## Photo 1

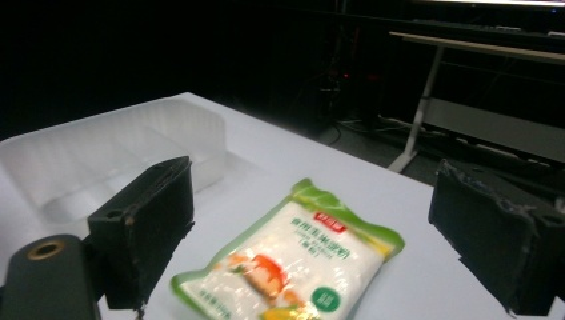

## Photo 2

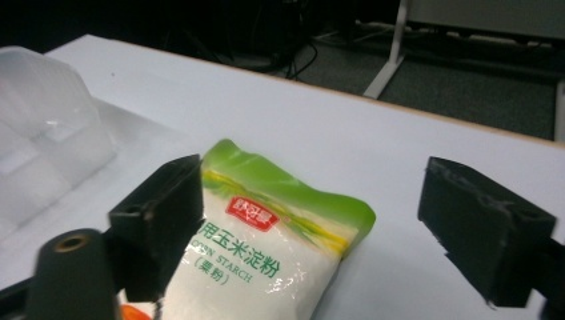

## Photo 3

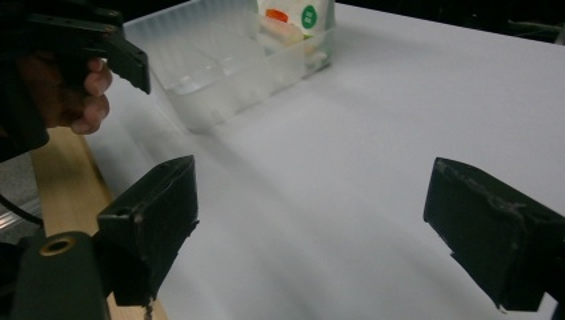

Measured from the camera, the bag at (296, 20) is 352mm away.
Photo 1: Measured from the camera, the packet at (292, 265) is 281mm away.
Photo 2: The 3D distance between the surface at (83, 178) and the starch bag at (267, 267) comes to 216mm.
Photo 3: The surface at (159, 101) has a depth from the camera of 361mm.
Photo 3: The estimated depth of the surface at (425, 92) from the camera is 317mm.
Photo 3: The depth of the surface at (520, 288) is 62mm.
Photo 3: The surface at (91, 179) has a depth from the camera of 289mm.
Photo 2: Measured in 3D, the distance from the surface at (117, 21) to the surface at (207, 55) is 440mm.
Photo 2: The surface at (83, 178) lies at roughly 282mm from the camera.
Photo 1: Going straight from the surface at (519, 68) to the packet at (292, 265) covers 1576mm.
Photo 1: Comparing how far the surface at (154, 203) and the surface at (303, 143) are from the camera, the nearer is the surface at (154, 203).
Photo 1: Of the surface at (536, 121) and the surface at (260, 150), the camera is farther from the surface at (536, 121).
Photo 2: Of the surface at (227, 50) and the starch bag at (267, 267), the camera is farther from the surface at (227, 50).
